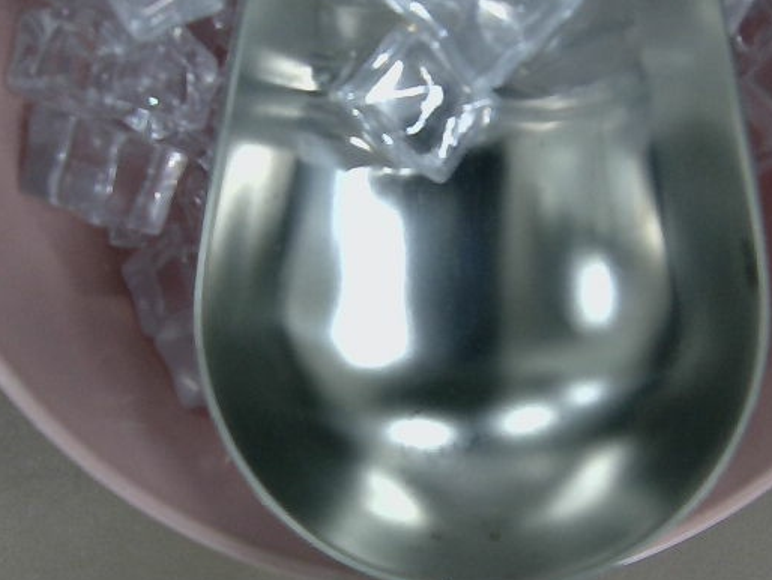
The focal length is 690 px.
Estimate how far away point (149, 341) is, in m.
0.162
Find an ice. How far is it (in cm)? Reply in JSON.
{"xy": [440, 122], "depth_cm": 14.0}
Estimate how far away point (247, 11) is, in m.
0.133
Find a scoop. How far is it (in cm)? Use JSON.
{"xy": [481, 377], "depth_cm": 13.5}
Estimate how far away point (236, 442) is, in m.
0.123
